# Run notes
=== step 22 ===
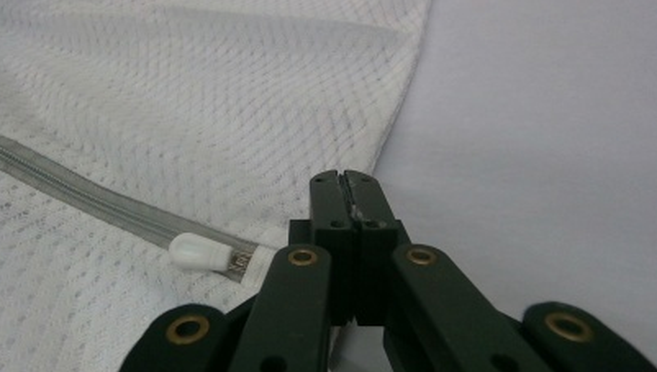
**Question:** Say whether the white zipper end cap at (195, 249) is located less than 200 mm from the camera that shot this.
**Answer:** Yes

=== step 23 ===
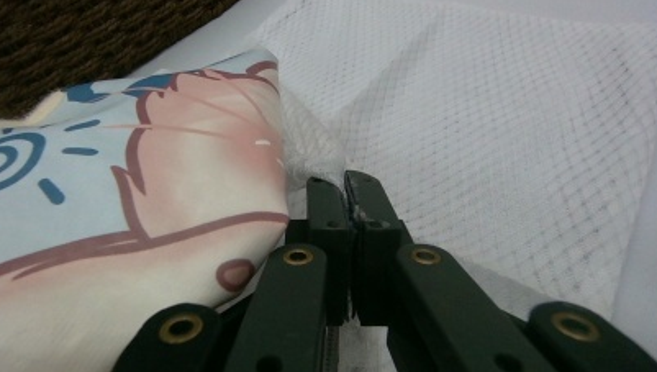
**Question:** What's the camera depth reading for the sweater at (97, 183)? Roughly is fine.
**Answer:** 90 mm

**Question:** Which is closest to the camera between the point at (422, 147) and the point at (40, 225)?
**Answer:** The point at (40, 225)

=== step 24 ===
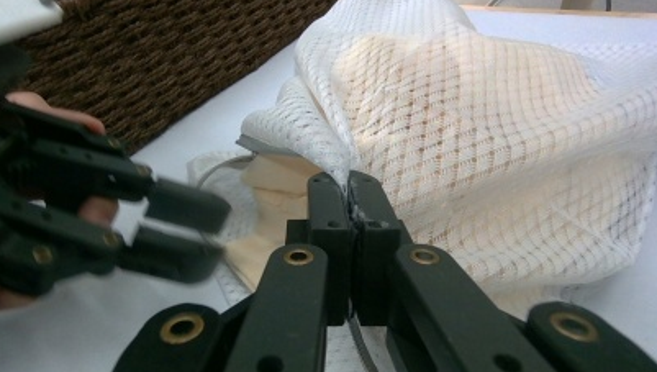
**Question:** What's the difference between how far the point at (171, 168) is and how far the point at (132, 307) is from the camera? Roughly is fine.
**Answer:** 89 mm

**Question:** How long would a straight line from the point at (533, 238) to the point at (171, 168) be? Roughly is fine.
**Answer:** 264 mm

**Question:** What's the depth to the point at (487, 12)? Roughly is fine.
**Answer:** 385 mm

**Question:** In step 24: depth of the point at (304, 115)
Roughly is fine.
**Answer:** 160 mm

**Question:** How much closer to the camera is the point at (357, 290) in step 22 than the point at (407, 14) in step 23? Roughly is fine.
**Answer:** 201 mm

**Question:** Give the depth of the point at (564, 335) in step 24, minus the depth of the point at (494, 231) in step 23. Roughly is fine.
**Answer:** -98 mm

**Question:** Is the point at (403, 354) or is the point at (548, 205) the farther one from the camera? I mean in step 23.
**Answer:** The point at (548, 205)

